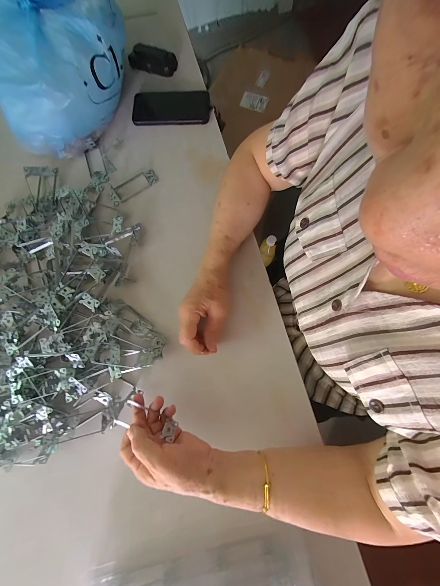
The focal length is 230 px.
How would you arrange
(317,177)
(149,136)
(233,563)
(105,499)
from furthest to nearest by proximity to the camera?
(149,136) → (105,499) → (233,563) → (317,177)

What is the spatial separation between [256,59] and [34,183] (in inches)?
38.56

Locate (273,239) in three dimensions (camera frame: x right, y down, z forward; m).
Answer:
(0.219, -0.221, 0.947)

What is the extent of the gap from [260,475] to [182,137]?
0.619m

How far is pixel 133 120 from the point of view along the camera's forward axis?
1.661ft

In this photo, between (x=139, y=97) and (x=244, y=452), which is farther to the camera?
(x=139, y=97)

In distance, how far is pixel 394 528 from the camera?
0.837 feet

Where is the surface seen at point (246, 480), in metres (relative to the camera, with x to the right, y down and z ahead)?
(0.034, 0.238, 0.292)

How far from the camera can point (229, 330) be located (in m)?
0.420

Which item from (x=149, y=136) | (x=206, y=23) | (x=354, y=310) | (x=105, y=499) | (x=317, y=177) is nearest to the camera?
(x=354, y=310)

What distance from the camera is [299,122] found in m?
0.290

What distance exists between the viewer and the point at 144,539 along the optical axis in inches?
14.30

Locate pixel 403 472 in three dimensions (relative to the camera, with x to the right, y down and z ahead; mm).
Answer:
(189, 185, 237)

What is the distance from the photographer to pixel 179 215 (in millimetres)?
466

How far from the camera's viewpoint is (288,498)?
0.280m

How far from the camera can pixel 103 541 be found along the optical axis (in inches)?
14.58

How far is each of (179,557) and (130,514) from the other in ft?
0.337

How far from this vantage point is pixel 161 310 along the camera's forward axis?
0.448m

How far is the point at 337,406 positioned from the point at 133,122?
2.319 feet

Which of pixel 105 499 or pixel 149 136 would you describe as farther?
pixel 149 136

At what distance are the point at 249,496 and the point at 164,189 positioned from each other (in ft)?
1.709

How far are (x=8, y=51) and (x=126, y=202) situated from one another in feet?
0.954

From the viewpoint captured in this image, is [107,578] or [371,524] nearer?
[371,524]
